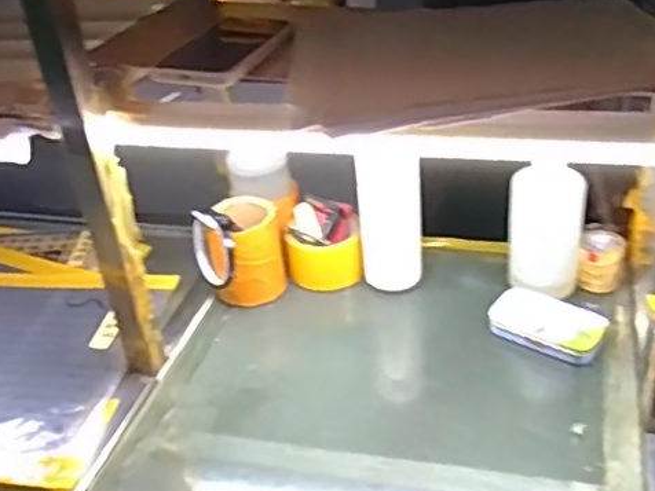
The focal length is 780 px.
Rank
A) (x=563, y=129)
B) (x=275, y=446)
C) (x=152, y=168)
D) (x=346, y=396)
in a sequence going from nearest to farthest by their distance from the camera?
(x=563, y=129) → (x=275, y=446) → (x=346, y=396) → (x=152, y=168)

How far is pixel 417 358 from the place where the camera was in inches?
34.93

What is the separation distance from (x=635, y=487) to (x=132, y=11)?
0.670 m

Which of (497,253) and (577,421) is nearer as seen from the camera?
(577,421)

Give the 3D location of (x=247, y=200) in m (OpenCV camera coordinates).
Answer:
(-0.093, -0.052, 0.897)

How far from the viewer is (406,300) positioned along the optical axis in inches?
35.57

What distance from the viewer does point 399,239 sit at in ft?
2.880

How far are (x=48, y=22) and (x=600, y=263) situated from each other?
596 mm

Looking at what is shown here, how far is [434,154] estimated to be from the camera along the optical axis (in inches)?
32.77

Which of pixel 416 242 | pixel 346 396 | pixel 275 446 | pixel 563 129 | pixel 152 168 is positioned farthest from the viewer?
pixel 152 168

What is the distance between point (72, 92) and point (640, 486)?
57.6 cm

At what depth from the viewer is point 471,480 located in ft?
2.200

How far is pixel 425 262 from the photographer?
3.013ft

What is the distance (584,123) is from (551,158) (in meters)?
0.206

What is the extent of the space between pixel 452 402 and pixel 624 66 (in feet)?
1.159

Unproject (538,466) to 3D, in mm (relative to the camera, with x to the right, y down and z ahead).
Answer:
(188, 197, 692)

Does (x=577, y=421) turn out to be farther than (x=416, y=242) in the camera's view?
No

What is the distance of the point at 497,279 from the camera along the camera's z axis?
2.984 feet

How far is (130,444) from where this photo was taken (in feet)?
2.393

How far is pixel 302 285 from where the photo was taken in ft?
2.997

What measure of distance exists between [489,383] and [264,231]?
11.47 inches

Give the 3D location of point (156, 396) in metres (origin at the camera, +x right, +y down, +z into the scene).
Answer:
(-0.172, 0.152, 0.780)

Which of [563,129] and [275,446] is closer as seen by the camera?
[563,129]
